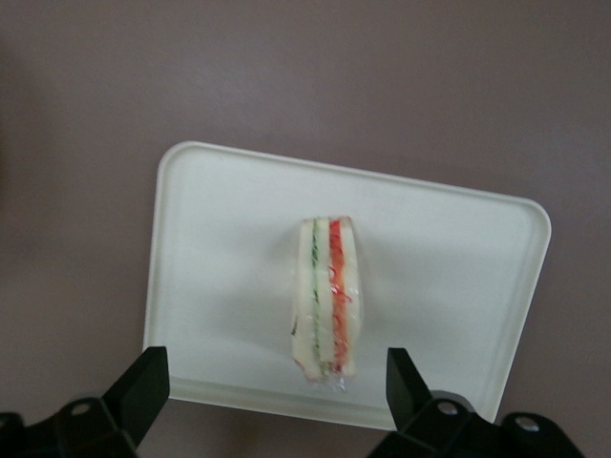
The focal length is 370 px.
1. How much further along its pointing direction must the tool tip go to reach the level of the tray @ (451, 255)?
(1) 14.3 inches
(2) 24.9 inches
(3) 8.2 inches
3
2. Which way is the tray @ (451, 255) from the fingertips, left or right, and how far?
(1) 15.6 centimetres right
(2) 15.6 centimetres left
1
